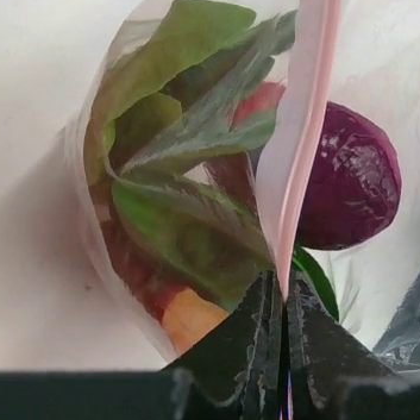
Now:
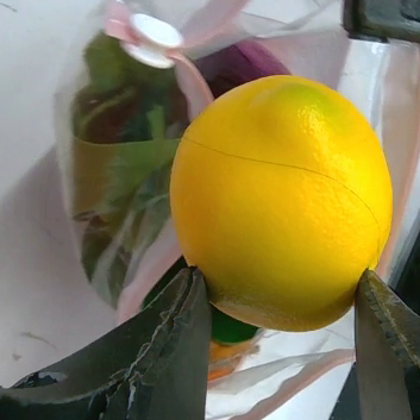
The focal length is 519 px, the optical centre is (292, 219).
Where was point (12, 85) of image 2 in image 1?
[96, 34]
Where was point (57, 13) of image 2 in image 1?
out of view
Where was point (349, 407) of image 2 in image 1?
hidden
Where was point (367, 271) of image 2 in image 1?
moved
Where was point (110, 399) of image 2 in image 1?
on the gripper
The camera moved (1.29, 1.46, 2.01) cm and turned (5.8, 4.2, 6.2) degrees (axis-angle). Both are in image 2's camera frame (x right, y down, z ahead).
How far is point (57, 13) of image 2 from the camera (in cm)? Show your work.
In image 1: out of view, so can't triangulate
Estimated depth ≈ 42.4 cm
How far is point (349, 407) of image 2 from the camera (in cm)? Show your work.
In image 1: hidden, so can't triangulate
Estimated depth ≈ 44.8 cm
